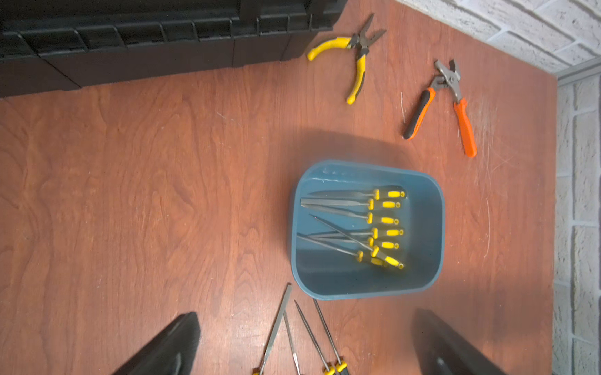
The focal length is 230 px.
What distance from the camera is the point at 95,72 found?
0.813ft

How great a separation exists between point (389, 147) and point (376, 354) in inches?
12.94

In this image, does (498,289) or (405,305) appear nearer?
(405,305)

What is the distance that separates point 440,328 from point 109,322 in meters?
0.348

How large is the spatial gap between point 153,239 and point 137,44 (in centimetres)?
19.9

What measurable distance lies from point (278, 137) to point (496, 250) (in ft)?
1.688

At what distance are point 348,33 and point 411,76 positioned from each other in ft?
0.467

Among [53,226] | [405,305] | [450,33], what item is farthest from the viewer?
[450,33]

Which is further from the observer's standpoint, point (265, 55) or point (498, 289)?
point (498, 289)

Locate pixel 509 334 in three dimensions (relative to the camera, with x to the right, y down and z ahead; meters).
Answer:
(0.457, 0.301, 0.492)

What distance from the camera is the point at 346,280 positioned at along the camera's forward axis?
32.9 centimetres

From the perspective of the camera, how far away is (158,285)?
29.1 centimetres

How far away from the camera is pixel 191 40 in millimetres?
223

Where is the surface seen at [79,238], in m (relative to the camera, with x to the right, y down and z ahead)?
(-0.249, 0.054, 0.268)

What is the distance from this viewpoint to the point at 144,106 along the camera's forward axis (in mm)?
293

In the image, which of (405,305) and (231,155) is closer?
(231,155)

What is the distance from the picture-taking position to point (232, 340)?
31.5cm

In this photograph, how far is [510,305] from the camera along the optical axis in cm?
49.6

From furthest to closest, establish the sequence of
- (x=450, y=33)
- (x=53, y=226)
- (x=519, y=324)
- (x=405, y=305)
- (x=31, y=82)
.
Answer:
(x=519, y=324) > (x=450, y=33) > (x=405, y=305) > (x=53, y=226) > (x=31, y=82)

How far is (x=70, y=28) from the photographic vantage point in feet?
0.592

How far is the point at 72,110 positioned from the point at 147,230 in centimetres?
15.0

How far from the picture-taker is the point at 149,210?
29.0cm

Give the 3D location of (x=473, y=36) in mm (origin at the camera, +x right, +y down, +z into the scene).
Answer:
(383, -312, 502)
